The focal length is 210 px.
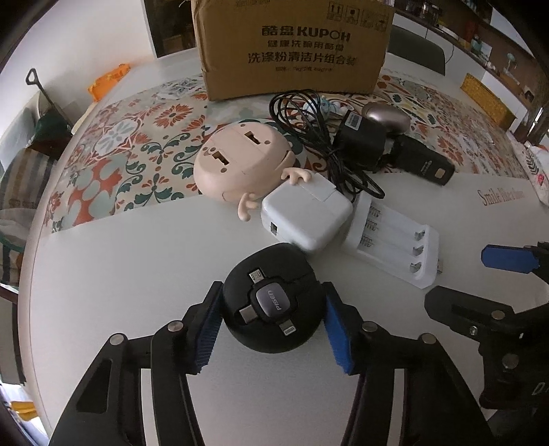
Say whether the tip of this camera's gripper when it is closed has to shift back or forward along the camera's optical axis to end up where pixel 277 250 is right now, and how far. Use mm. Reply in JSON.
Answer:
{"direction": "back", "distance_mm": 19}

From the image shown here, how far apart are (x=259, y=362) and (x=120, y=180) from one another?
0.657ft

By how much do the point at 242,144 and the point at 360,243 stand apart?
0.101 m

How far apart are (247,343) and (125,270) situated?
10.6 cm

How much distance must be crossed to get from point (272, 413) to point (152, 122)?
0.315m

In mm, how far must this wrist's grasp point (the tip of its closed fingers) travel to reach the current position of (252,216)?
51

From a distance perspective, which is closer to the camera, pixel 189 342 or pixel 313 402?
pixel 189 342

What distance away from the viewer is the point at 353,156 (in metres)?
0.158

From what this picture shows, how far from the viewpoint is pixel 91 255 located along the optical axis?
0.431 ft

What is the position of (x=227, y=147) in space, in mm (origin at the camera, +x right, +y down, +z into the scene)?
(-30, -58, 132)

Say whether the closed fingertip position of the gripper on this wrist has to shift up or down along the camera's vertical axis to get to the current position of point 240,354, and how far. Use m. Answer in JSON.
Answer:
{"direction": "down", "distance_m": 0.036}

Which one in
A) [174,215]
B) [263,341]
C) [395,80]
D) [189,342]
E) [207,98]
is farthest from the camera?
[395,80]

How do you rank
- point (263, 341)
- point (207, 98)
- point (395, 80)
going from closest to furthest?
1. point (263, 341)
2. point (207, 98)
3. point (395, 80)

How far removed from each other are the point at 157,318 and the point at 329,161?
6.51 inches

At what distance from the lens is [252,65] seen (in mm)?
176

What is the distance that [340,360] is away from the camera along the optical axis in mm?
73

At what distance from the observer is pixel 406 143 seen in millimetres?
151

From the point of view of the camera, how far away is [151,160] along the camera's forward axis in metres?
0.177

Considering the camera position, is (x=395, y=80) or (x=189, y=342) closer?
(x=189, y=342)

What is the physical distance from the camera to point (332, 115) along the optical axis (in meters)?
0.186

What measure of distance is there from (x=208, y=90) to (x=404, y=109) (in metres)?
0.278

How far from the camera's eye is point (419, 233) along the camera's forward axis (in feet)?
0.436

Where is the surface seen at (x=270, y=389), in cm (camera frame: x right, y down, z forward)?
(-0.1, 9.0, 9.8)

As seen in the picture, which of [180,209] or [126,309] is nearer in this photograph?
[126,309]

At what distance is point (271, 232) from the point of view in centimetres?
13.9

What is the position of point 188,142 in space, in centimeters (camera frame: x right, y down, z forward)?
(-8.3, -9.0, 18.5)

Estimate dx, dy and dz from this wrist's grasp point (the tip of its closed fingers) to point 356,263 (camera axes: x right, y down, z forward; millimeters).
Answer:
(56, -14, 1)
